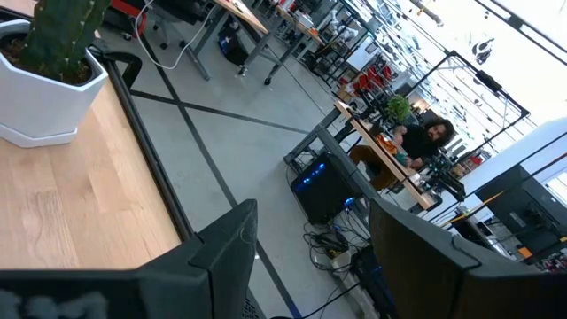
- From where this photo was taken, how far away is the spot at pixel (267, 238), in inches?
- 78.9 inches
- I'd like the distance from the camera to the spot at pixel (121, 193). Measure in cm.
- 48.6 centimeters
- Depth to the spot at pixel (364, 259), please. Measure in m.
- 2.113 meters
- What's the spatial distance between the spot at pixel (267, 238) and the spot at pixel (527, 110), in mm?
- 2736 millimeters
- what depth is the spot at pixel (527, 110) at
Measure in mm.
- 2686 millimeters
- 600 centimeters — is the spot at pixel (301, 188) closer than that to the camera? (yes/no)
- yes
